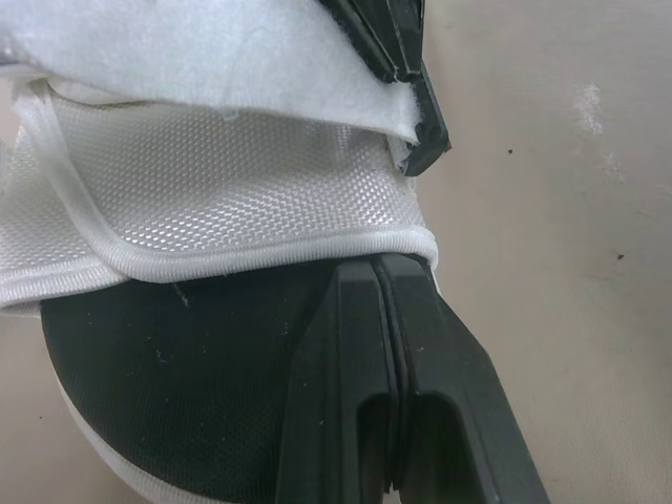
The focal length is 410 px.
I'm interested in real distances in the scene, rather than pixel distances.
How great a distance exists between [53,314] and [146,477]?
46 millimetres

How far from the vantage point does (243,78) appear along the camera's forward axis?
0.060 metres

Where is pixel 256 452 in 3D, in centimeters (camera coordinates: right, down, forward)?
(-1.5, 3.8, 7.9)

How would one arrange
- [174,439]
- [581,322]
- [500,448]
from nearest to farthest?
[500,448], [174,439], [581,322]

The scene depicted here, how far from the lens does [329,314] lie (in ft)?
0.228

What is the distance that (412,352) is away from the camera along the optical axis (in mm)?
61

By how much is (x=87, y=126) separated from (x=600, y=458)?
173mm

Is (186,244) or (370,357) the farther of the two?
(186,244)

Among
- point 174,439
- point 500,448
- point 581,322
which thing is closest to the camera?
point 500,448

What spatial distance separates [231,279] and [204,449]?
0.035 m

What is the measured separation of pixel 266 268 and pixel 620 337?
0.416ft

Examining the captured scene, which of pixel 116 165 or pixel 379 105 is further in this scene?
pixel 116 165

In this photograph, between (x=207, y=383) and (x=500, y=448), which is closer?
(x=500, y=448)

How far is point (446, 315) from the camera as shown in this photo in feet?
0.224

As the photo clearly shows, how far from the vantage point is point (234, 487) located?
0.078 m

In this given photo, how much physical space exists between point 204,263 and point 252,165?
2.5 cm

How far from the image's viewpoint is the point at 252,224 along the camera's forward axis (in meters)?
0.091

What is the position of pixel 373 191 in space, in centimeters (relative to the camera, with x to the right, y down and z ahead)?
(0.8, -1.4, 9.3)

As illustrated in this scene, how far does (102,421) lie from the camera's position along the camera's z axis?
0.089 meters

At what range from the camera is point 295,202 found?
9.3cm

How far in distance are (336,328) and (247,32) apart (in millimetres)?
47

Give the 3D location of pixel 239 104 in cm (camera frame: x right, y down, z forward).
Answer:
(-1.4, -2.2, 6.0)

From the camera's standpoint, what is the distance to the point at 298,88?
65 millimetres
